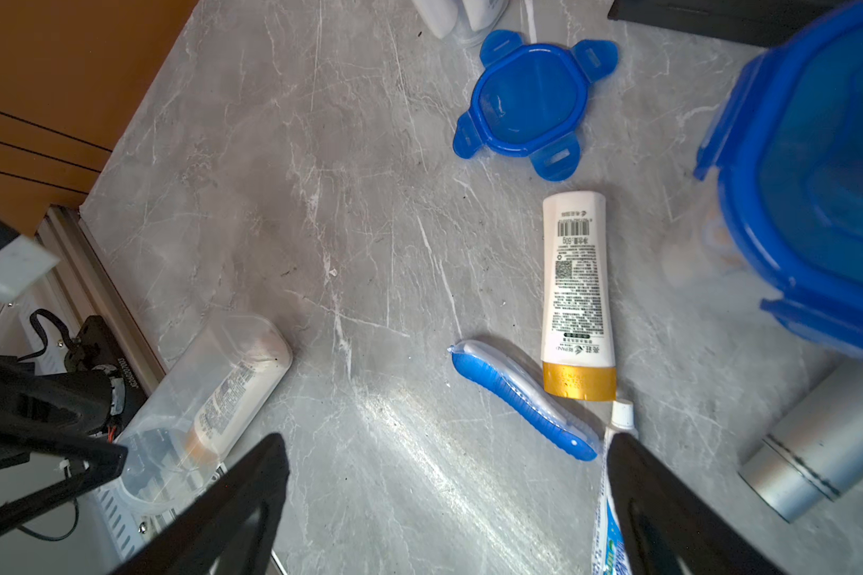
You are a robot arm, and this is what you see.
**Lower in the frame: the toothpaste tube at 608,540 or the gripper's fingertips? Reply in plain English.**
In the frame, the toothpaste tube at 608,540 appears lower than the gripper's fingertips.

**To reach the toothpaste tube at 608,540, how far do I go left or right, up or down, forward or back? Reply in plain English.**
0.092 meters to the right, 0.144 meters down and 0.052 meters forward, relative to the hand.

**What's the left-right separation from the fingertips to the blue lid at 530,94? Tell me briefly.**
Best guess: 0.060 meters to the right.

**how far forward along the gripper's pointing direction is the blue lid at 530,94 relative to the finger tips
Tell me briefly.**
The blue lid at 530,94: 0.222 meters.

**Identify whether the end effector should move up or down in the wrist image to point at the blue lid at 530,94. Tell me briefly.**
Go up.

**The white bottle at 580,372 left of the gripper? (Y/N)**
N

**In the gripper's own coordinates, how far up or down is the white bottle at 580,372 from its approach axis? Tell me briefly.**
It's 0.067 meters down in the gripper's frame.

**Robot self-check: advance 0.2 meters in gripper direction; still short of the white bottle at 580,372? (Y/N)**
N

